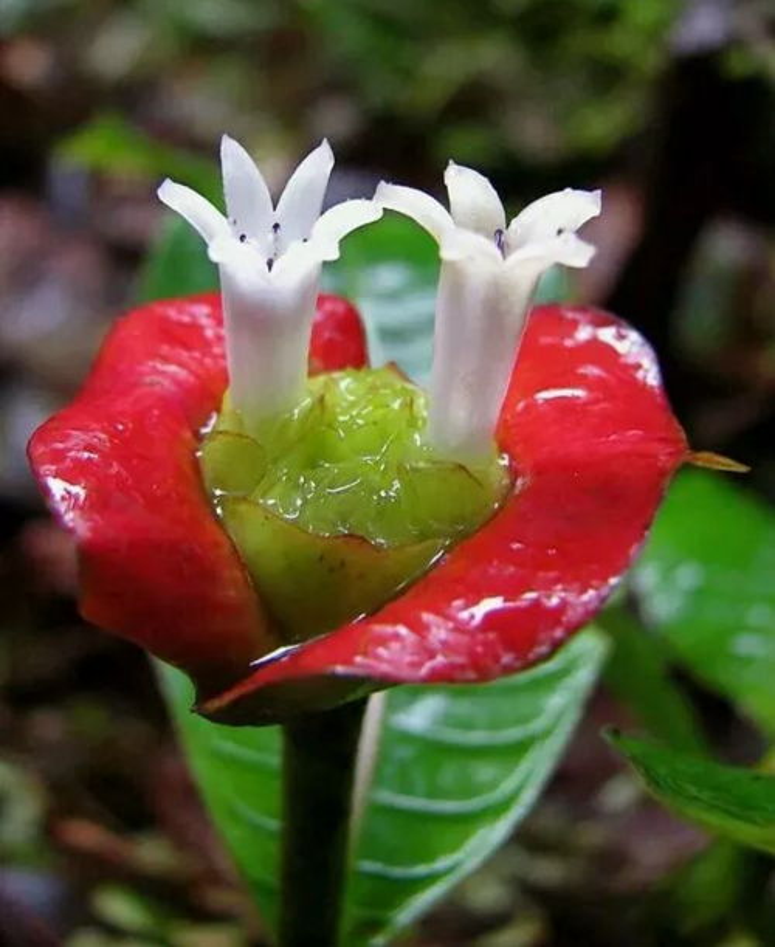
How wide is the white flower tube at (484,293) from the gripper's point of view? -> 1.3cm
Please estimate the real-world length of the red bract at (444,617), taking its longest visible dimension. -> 3.9cm
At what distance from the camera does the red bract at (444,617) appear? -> 13.8cm
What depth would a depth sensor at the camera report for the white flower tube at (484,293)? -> 15.1cm
